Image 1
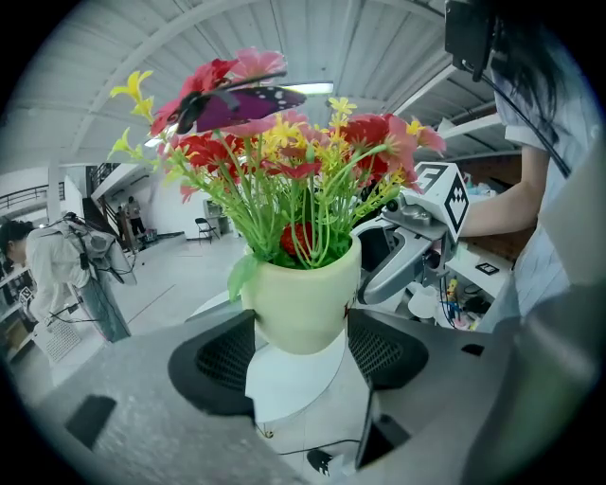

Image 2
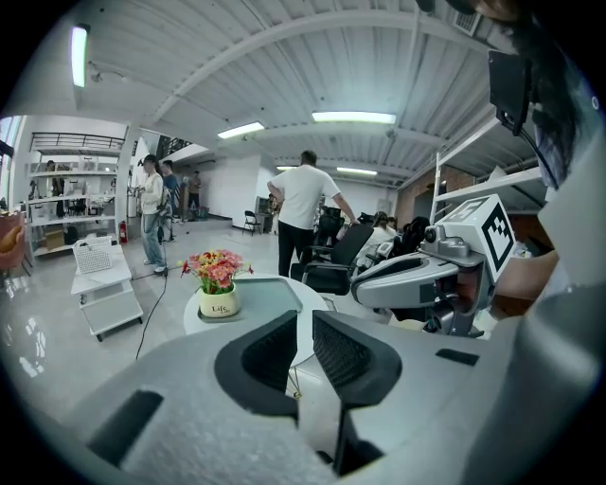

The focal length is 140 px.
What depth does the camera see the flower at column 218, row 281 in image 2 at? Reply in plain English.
Roughly 0.326 meters.

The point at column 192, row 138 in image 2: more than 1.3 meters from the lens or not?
Yes

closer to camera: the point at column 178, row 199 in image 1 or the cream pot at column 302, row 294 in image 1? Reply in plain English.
The cream pot at column 302, row 294 in image 1 is nearer the lens.

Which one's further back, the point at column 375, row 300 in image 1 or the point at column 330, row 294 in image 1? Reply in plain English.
Farther: the point at column 375, row 300 in image 1

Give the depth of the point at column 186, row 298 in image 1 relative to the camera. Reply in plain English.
It's roughly 1.497 meters from the lens.

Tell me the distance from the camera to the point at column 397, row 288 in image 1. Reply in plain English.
The camera is 0.122 meters from the point at column 397, row 288 in image 1.

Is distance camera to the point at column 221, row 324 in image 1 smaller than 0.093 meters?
Yes

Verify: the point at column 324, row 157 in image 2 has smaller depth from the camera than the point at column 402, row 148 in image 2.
No

